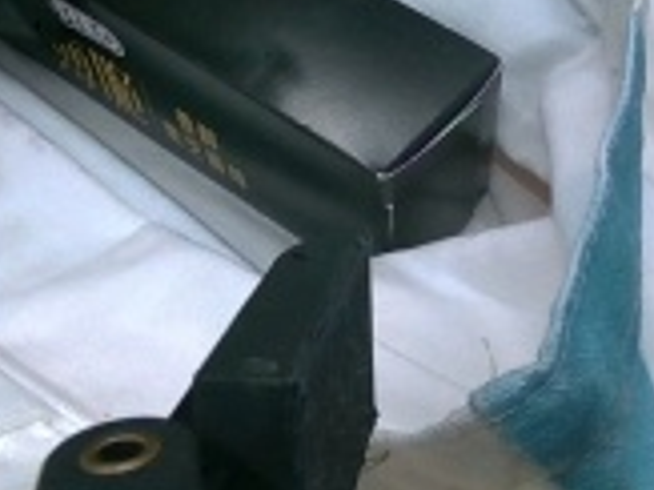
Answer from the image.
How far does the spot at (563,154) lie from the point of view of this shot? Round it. Roughly 0.19m.
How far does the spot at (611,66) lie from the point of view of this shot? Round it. Roughly 0.20m.
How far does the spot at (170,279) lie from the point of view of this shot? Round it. Roughly 0.21m.
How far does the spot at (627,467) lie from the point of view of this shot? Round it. Roughly 0.13m.
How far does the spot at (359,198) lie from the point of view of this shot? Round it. Roughly 0.21m.
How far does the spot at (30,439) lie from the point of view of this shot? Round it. Roughly 0.18m.
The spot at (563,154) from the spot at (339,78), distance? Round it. Somewhere around 0.06m.
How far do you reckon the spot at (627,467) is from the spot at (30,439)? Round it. Roughly 0.12m in a straight line.
